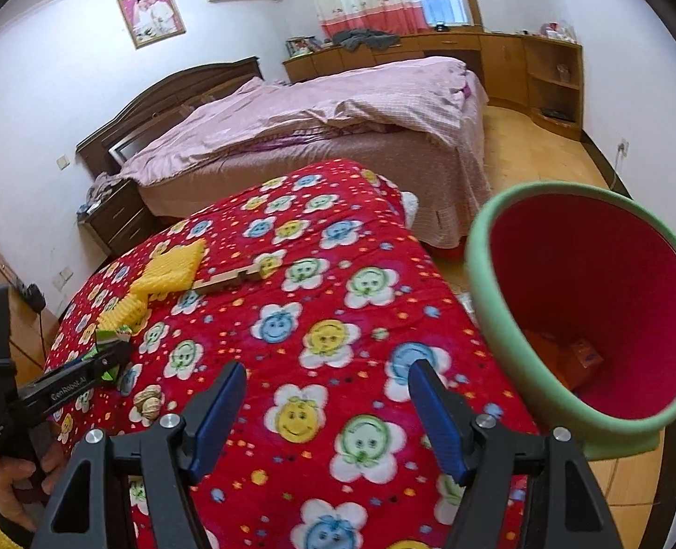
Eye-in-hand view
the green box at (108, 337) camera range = 7.9 inches.
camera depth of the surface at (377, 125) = 28.4 inches.
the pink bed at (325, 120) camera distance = 31.0 inches.
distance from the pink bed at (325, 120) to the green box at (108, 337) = 31.9 inches.
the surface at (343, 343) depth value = 7.0 inches.
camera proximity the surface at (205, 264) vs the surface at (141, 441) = The surface at (141, 441).
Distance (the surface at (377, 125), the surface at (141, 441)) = 32.6 inches.
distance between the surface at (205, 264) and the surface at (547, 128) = 100.8 inches.
